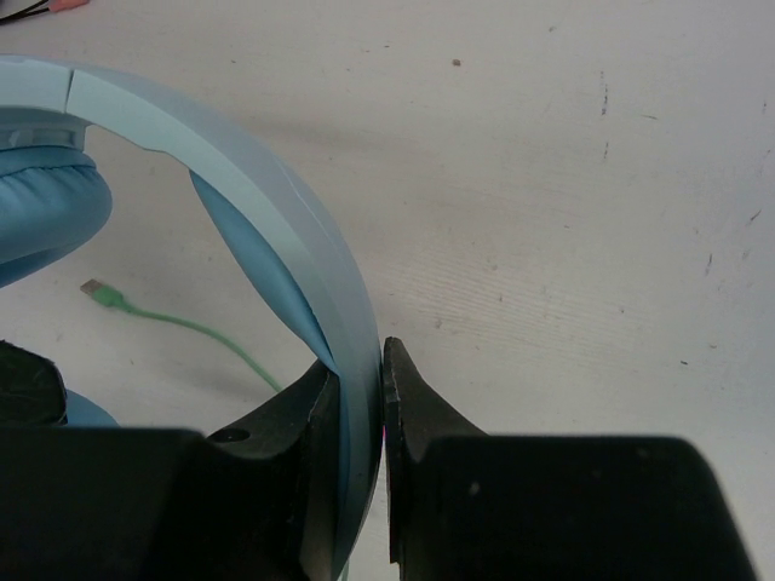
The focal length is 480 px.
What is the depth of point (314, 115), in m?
0.36
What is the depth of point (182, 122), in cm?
9.6
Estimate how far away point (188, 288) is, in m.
0.36
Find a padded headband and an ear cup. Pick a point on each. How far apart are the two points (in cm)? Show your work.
Padded headband: at (281, 235), depth ≈ 10.0 cm
Ear cup: at (55, 196), depth ≈ 12.3 cm
Difference across the image ≈ 6.6 cm
Depth difference = 12.3 − 10.0 = 2.3 cm
Total distance = √(difference across the image² + depth difference²) = √(6.6² + 2.3²) = 7.0 cm
